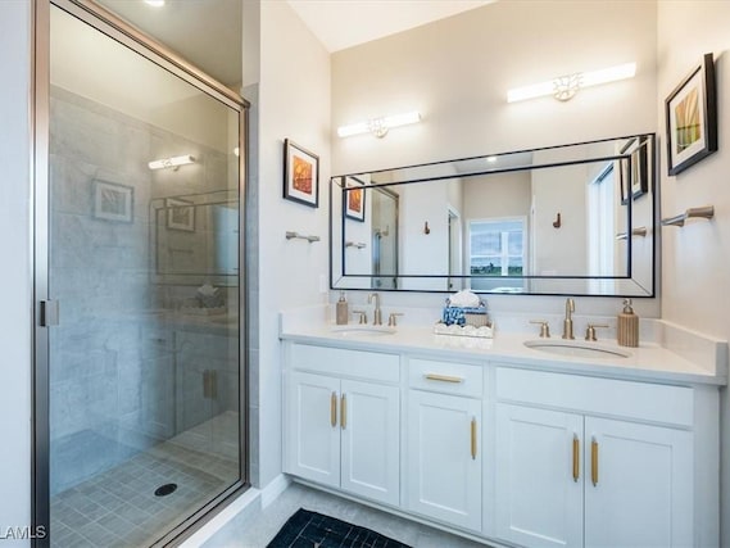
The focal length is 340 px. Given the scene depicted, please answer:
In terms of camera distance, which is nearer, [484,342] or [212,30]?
[484,342]

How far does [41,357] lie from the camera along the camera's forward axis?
3.35ft

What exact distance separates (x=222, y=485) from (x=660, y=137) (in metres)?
2.74

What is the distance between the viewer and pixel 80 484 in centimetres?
175

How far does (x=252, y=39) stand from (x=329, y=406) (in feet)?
6.38

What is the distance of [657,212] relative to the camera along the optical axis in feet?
5.20

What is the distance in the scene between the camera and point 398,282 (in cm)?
220

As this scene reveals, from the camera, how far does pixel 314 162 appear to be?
7.15 feet

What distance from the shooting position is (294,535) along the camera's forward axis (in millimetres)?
1537

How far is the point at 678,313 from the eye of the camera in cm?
141

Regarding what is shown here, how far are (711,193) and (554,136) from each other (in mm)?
838

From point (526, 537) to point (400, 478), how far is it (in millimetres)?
536

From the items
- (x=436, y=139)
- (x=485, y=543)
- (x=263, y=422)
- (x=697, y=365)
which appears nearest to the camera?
(x=697, y=365)

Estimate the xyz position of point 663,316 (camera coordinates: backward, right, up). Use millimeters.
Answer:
(-1570, 1401, -198)

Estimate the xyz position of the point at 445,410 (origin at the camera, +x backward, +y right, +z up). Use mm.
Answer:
(-1481, 356, -597)

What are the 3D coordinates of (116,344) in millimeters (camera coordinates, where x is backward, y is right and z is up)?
(-2088, -1523, -432)

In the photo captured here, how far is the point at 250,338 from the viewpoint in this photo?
5.75 ft

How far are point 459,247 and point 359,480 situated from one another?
1.36 metres

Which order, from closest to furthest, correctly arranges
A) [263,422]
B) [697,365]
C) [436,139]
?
[697,365], [263,422], [436,139]

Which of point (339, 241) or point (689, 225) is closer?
point (689, 225)

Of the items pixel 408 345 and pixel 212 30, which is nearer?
pixel 408 345

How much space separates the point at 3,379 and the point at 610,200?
2.47m

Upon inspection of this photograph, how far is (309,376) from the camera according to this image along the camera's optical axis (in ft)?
5.86
